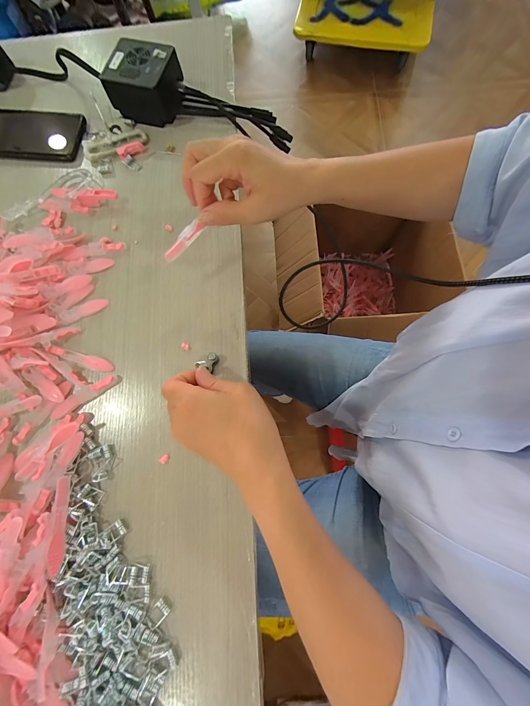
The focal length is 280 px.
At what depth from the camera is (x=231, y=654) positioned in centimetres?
24.6

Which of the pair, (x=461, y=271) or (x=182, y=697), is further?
(x=461, y=271)

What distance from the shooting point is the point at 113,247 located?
1.107ft

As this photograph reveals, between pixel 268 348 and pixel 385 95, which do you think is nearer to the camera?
pixel 268 348

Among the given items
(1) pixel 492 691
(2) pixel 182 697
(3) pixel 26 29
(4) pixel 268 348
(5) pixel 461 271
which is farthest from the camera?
(3) pixel 26 29

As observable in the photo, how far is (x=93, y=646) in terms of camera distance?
240 millimetres

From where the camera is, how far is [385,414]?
1.007ft

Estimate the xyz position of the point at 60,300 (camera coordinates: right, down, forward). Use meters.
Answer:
(-0.233, -0.060, 0.319)

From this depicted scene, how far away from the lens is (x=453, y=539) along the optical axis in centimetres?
17.9

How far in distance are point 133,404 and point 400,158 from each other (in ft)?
1.193

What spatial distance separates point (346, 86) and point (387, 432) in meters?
1.741

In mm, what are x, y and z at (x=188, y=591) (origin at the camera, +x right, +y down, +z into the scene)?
(-69, 218, 255)

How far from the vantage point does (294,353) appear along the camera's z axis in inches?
20.81

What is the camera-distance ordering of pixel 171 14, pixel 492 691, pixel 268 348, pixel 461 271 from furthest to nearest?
pixel 171 14
pixel 461 271
pixel 268 348
pixel 492 691

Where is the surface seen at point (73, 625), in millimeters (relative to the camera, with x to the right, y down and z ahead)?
(-166, 237, 243)

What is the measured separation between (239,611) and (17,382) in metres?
0.315

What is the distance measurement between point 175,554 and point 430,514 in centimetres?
22.4

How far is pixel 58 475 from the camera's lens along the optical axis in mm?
267

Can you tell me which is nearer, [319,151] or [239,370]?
[239,370]

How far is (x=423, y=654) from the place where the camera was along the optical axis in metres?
0.188

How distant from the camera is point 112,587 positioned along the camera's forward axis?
25.3 centimetres

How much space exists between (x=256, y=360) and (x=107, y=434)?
0.311m

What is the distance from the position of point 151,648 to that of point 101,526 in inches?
4.35
